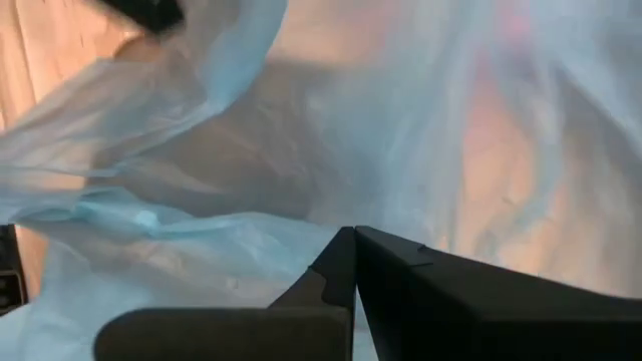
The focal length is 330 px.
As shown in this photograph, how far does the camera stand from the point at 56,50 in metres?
0.445

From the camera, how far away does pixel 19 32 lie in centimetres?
44.7

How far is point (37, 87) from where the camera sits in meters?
0.436

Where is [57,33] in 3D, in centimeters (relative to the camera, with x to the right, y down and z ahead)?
(-37.0, -20.8, 44.9)

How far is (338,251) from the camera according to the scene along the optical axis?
8.6 cm

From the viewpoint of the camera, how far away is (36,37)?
447 millimetres

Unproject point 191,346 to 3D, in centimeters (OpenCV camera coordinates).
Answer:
(-1.5, 1.9, 3.7)

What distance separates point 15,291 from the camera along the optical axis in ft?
1.233

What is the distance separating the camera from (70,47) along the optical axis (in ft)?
1.466

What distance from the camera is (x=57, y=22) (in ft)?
1.481

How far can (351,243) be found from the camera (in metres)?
0.093

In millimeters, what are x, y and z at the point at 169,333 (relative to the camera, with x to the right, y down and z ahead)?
(-18, 17, 37)
